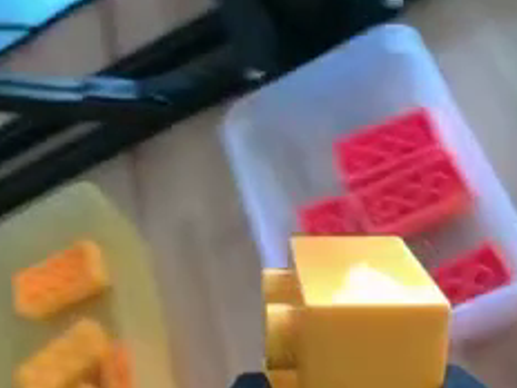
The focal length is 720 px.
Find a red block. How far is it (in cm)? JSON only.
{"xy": [417, 197], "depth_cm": 42.3}
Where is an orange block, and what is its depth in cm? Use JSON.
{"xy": [70, 357], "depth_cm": 47.3}
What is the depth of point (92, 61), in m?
0.618
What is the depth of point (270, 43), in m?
0.507
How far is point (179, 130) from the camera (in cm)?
55.1
